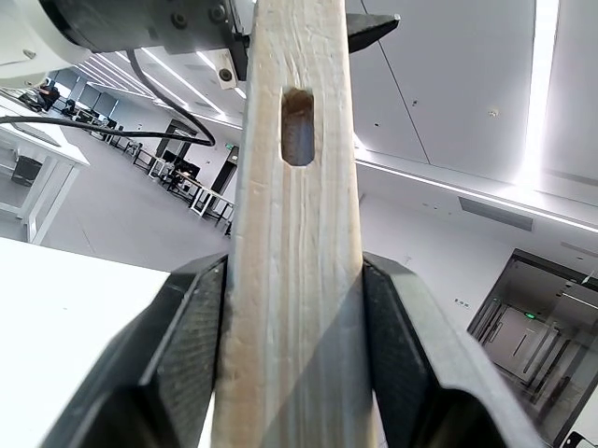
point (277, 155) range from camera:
3.7 inches
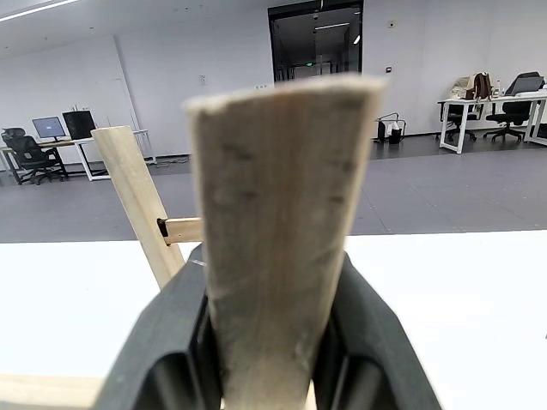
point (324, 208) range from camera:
2.0 inches
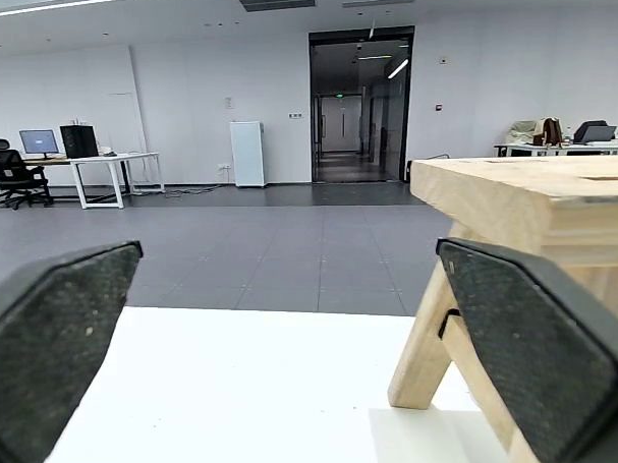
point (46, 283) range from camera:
2.4 inches
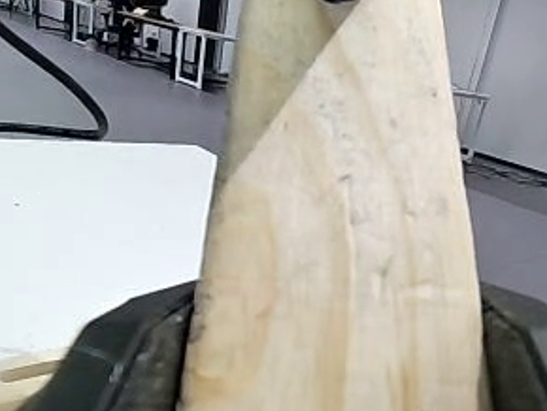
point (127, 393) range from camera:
2.5 inches
